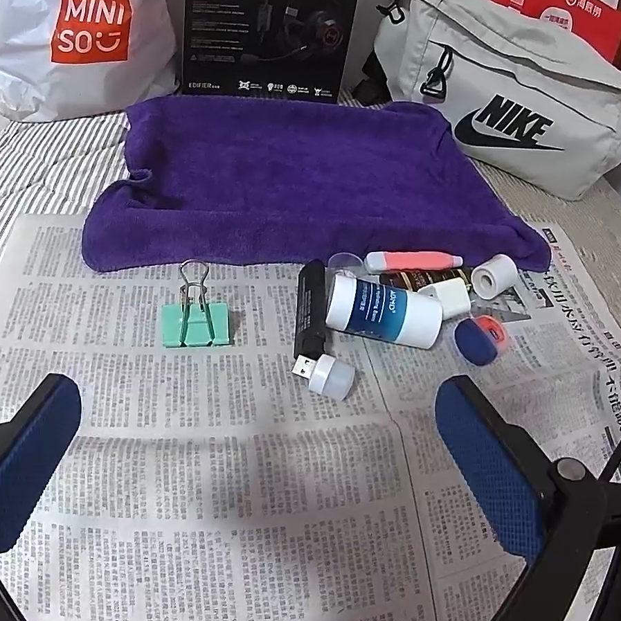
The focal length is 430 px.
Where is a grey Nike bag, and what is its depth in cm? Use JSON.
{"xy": [532, 102], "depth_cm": 40.8}
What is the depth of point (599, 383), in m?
0.248
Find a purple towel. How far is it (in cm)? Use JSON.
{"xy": [232, 180], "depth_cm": 38.6}
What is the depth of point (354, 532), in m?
0.182
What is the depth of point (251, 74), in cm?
51.3
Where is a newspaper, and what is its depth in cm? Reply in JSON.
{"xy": [224, 518], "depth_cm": 18.3}
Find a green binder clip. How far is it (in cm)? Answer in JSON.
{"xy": [190, 324], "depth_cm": 26.2}
